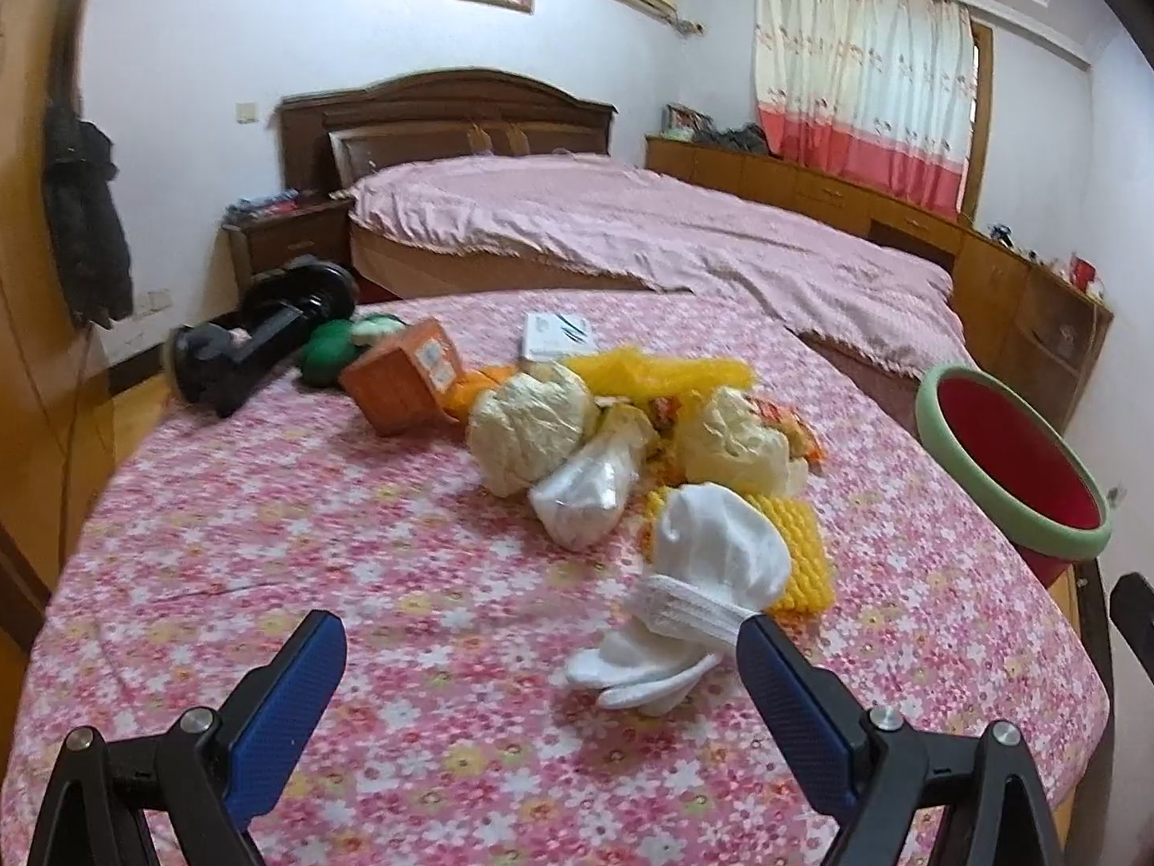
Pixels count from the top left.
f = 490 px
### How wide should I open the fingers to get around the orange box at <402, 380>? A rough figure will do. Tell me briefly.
Approximately 63 millimeters.

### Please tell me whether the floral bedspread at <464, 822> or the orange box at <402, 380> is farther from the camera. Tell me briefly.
The orange box is the more distant one.

